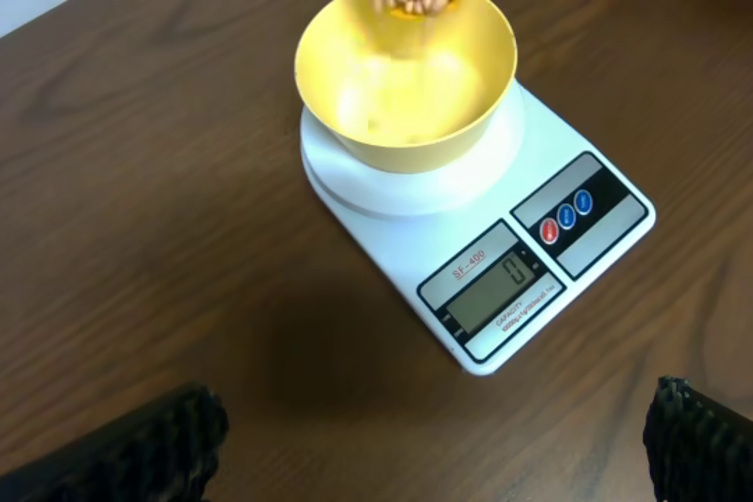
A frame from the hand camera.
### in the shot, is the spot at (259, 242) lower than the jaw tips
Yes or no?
No

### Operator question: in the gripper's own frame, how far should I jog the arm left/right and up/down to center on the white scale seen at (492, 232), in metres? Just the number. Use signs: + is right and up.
(0.032, -0.035)

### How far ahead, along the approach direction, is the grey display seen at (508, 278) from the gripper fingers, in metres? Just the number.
0.155

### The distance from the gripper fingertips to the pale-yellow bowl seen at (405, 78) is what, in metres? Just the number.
0.241

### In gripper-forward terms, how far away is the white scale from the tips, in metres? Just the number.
0.174

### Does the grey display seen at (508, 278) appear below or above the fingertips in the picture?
Above

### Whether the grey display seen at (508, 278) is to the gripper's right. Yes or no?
Yes

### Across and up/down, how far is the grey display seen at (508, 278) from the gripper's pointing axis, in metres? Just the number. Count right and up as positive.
(0.040, -0.055)

